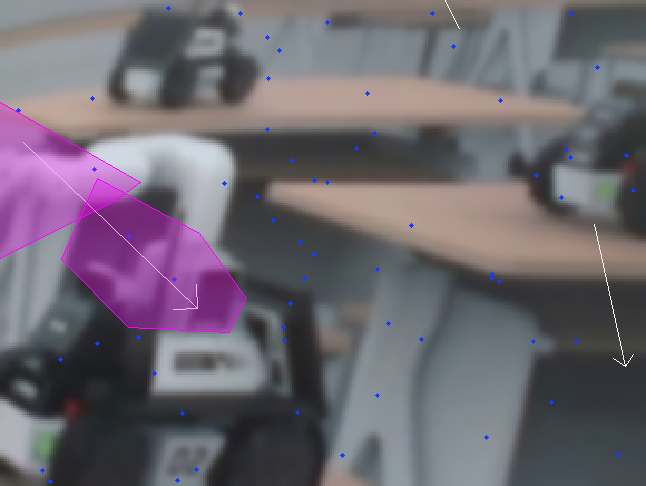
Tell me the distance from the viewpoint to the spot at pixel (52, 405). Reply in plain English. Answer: In this image, the depth of the spot at pixel (52, 405) is roughly 0.154 metres.
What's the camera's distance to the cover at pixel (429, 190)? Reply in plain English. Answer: Measured from the camera, the cover at pixel (429, 190) is 0.149 metres away.
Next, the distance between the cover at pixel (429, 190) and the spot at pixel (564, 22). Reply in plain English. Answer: In the real scene, the cover at pixel (429, 190) and the spot at pixel (564, 22) are separated by 0.025 metres, point to point.
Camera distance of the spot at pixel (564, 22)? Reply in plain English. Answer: The range from the camera to the spot at pixel (564, 22) is 0.144 metres.
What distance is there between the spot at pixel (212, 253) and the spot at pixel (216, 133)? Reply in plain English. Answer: A straight line from the spot at pixel (212, 253) to the spot at pixel (216, 133) would be 0.017 metres long.
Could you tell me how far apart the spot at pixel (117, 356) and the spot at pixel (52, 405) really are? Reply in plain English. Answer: Measured in 3D, the distance from the spot at pixel (117, 356) to the spot at pixel (52, 405) is 0.011 metres.
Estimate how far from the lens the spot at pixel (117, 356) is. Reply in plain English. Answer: The depth of the spot at pixel (117, 356) is 0.155 metres.
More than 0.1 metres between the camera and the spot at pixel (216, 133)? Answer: Yes
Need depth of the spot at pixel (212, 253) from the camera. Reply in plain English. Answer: From where the picture was taken, the spot at pixel (212, 253) is about 0.160 metres away.
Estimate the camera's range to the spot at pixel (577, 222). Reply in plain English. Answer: The camera is separated from the spot at pixel (577, 222) by 0.139 metres.
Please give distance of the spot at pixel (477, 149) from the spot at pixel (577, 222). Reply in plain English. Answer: Measured in 3D, the distance from the spot at pixel (477, 149) to the spot at pixel (577, 222) is 0.016 metres.
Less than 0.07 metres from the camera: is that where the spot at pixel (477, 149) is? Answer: No
